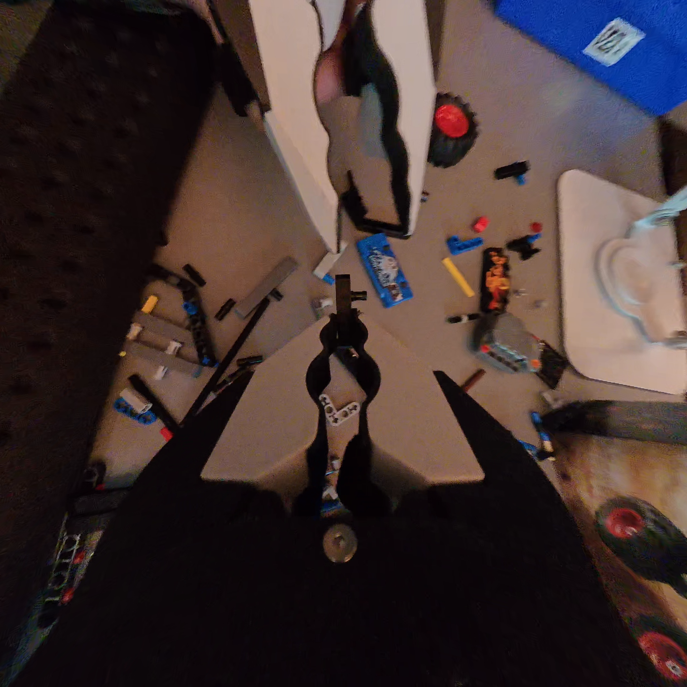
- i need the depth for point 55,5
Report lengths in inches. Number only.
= 7.0
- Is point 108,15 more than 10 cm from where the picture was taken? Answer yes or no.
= yes
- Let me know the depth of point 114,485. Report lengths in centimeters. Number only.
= 16.0
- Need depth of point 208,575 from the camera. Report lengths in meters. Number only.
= 0.045
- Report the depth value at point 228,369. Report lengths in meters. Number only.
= 0.187
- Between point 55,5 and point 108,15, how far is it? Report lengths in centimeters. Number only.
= 3.0
